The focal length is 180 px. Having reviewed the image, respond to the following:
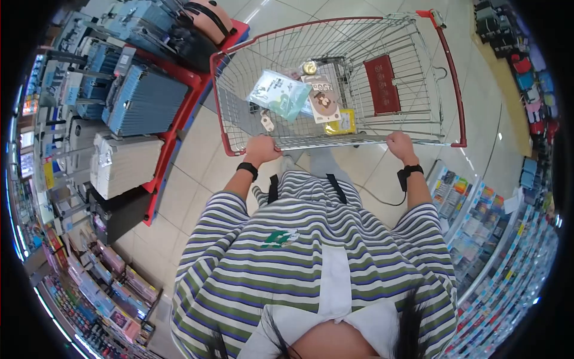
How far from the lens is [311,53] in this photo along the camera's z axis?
2.459ft

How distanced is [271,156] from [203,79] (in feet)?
3.220

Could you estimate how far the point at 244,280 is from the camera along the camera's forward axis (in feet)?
0.662

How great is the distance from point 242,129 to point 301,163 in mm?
654

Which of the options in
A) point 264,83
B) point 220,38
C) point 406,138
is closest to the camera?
point 406,138

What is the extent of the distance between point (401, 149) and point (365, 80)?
0.465 metres

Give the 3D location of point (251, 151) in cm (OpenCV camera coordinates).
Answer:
(-10.6, -6.8, 54.5)

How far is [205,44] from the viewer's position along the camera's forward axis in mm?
887

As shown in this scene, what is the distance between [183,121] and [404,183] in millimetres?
1415

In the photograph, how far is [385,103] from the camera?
697 millimetres

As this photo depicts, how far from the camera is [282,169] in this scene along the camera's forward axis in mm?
1385

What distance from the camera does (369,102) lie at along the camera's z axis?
2.571 ft

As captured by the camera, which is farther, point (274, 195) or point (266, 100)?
point (266, 100)

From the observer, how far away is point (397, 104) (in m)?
0.643

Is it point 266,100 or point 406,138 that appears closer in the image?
point 406,138

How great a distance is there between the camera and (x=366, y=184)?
1476 millimetres

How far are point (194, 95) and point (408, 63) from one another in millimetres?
1301

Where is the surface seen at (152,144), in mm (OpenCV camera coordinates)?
(-925, -199, 1002)

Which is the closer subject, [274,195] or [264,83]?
[274,195]

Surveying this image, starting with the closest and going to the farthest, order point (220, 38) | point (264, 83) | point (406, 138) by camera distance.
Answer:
point (406, 138) < point (264, 83) < point (220, 38)

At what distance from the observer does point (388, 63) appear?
1.950 ft

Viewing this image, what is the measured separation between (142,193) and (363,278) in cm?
184.6

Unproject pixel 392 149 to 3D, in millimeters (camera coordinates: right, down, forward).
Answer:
(336, -77, 508)
